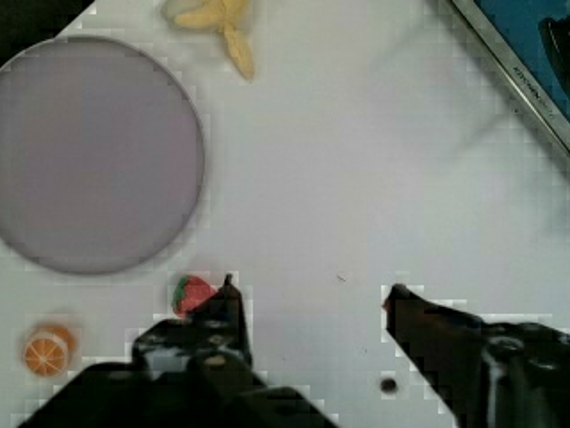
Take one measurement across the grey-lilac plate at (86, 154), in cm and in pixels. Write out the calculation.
Real size ≈ 24.1 cm
Opposite edges: (86, 36), (86, 273)
Size in the image = 273 - 36 = 237 px
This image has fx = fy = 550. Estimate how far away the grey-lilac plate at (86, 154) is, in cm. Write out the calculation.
Distance from the camera = focal length × real size / size in the image = 550 × 24.1 / 237 = 55.9 cm
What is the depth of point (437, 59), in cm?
59.3
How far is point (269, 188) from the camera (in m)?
0.58
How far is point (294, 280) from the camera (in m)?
0.58
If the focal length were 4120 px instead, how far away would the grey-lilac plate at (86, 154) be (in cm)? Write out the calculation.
Distance from the camera = focal length × real size / size in the image = 4120 × 24.1 / 237 = 419.0 cm
